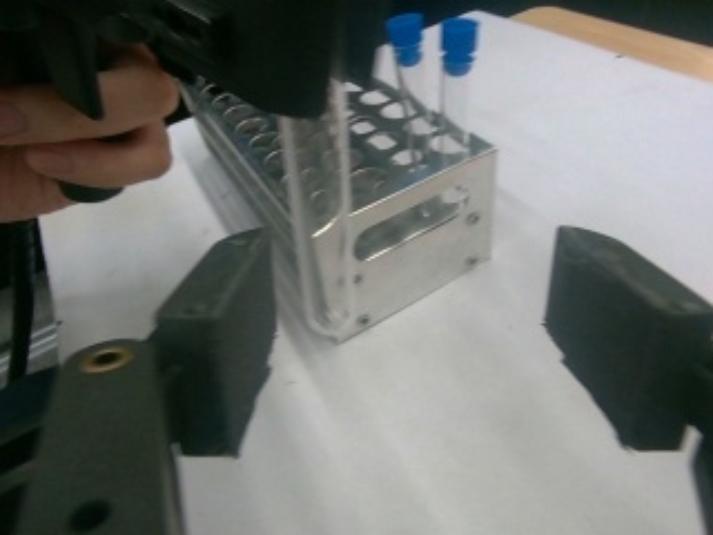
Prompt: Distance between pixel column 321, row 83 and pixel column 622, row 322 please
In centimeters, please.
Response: Around 6.9cm

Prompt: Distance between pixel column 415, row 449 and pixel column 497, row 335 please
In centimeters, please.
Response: Around 7.1cm

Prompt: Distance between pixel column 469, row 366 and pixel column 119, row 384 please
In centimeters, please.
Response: Around 18.7cm

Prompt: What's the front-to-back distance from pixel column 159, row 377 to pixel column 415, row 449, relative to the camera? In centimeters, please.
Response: Around 13.5cm

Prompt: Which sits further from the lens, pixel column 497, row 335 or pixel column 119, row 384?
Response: Pixel column 497, row 335

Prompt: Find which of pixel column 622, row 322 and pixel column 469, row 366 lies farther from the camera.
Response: Pixel column 469, row 366

